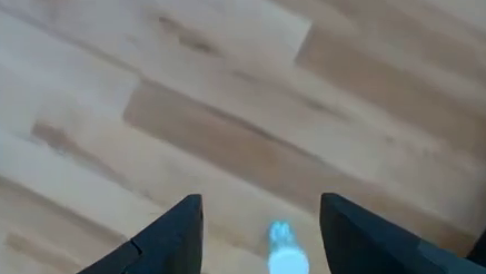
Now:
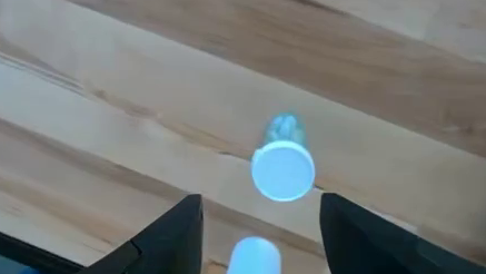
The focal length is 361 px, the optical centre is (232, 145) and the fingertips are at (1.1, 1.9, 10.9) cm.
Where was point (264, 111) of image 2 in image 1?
[265, 217]
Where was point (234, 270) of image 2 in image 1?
out of view
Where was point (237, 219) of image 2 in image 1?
out of view
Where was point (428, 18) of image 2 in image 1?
[375, 171]
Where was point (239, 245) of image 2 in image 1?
out of view
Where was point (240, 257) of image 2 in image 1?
out of view
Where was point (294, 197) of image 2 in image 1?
out of view
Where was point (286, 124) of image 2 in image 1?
[282, 229]
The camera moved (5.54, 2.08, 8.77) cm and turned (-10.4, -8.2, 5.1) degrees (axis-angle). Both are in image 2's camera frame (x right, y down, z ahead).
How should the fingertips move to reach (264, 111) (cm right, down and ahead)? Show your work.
Match in image 1: (265, 217)
Lens distortion: small
Without the rotation = (265, 217) rotated by (10.4, 8.2, -5.1) degrees = (321, 146)
Disparity in x = 321 - 264 = 57 px
Pixels from centre = 321 - 232 = 89 px
Depth = (focal length · move right - pixels from centre · move ahead) / disparity = (361 · 5.54 - 89 · 8.77) / 57 = (1999.94 - 780.53) / 57 = 1219.41 / 57 = 21.4 cm
Right of the camera = (x - centre x) · depth / focal length = (264 - 232) · 21.4 / 361 = 1.9 cm
Down from the camera = (y - centre y) · depth / focal length = (111 - 145) · 21.4 / 361 = -2.0 cm
Offset = (right, down, depth) - fingertips = (1.9, -2.0, 21.4) - (1.1, 1.9, 10.9) = (0.8, -3.9, 10.5) cm
Between the fingers? no
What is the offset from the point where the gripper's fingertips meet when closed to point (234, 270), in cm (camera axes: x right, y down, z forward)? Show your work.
Match in image 1: out of view, so can't triangulate
Estimated depth ≈ 21.1 cm
Right of the camera = (x - centre x) · depth / focal length = (234 - 232) · 21.1 / 361 = 0.1 cm
Down from the camera = (y - centre y) · depth / focal length = (270 - 145) · 21.1 / 361 = 7.3 cm
Offset = (right, down, depth) - fingertips = (0.1, 7.3, 21.1) - (1.1, 1.9, 10.9) = (-1.0, 5.4, 10.2) cm
Between the fingers? no
